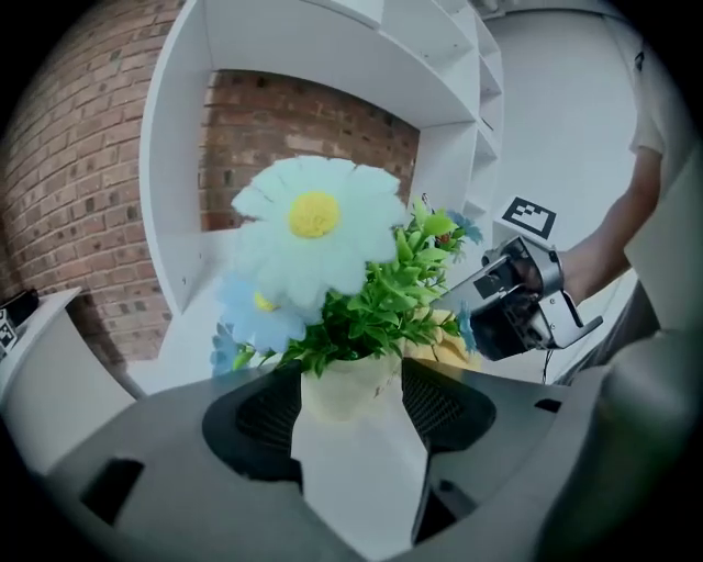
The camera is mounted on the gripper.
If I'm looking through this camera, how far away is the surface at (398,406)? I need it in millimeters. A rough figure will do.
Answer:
141 mm.
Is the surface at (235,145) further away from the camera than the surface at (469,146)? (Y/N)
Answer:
N
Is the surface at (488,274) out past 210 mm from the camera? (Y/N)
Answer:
N
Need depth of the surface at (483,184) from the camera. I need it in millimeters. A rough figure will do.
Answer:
The surface at (483,184) sits about 546 mm away.
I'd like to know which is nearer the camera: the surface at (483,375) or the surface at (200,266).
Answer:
Pretty sure it's the surface at (483,375).
